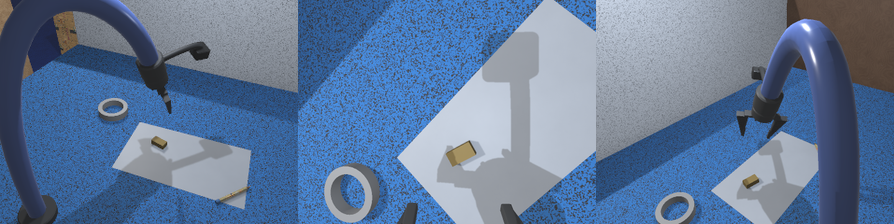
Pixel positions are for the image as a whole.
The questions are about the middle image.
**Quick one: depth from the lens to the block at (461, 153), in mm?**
Somewhere near 301 millimetres.

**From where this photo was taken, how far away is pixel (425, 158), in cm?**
33.2 centimetres or so.

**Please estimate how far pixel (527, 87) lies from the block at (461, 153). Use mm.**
The distance is about 151 millimetres.

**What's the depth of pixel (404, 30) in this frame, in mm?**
Roughly 339 millimetres.

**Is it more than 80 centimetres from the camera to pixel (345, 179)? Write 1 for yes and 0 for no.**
0

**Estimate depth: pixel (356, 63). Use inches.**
The depth is 14.2 inches.

